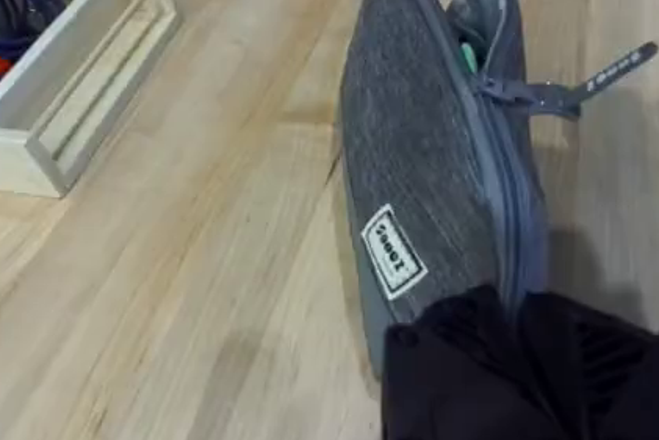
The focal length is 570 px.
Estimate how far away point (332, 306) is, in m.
0.274
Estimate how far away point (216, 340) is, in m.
0.266
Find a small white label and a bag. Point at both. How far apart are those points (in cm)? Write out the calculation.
Small white label: pixel (399, 268), depth ≈ 22.9 cm
Bag: pixel (437, 99), depth ≈ 23.3 cm
Offset across the image ≈ 7.1 cm
Depth offset = 23.3 - 22.9 = 0.4 cm
Total distance = sqrt(offset across the image^2 + depth offset^2) = sqrt(7.1^2 + 0.4^2) = 7.1 cm
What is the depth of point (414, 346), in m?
0.138
